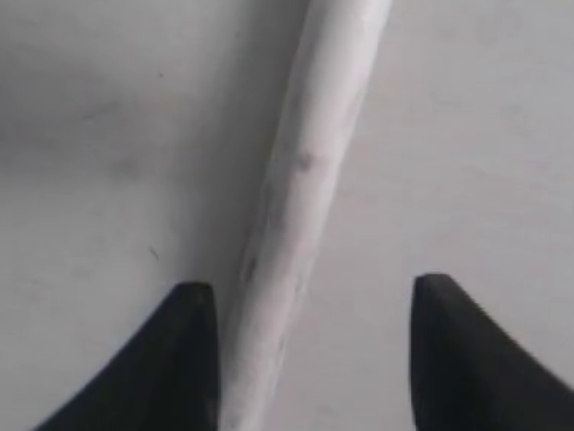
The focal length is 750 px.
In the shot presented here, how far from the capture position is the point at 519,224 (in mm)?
160

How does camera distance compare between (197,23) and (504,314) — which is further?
(504,314)

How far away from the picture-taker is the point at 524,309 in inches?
6.60

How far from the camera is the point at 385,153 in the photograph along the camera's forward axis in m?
0.155

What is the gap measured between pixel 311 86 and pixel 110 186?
4.7 cm

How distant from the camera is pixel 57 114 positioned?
15.2 centimetres

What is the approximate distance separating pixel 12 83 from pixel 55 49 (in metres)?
0.011

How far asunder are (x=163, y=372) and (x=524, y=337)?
4.08 inches

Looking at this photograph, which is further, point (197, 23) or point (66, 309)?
point (66, 309)

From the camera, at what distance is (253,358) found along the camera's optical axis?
0.563 ft

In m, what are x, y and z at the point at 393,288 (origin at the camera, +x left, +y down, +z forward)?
(-0.023, 0.016, 0.166)

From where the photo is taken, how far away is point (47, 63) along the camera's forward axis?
0.486ft

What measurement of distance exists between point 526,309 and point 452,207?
29 mm

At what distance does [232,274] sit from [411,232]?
0.040 m

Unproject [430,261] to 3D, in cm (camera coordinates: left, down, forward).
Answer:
(-3.1, 1.0, 16.4)

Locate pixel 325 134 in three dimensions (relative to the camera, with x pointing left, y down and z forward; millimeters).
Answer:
(-8, -17, 153)

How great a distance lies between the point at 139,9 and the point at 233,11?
18mm

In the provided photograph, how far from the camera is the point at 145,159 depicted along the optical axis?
0.156m

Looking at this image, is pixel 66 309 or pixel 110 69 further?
pixel 66 309

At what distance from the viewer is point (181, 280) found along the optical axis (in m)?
0.166

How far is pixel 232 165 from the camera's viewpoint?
156 mm
